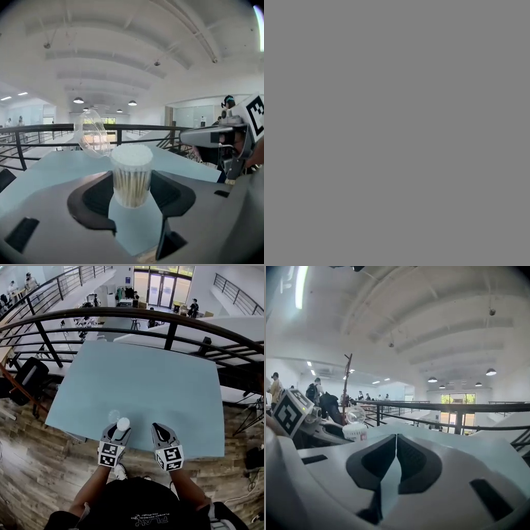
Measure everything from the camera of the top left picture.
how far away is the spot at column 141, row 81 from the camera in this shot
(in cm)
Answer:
410.8 centimeters.
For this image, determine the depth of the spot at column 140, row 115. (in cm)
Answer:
579.7 centimeters.
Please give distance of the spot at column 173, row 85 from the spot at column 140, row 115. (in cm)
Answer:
306.6 centimeters.
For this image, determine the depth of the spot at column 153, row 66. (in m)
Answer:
2.970 meters.
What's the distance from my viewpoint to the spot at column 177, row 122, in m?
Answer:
5.039 meters.
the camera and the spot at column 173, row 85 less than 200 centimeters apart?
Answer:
No.
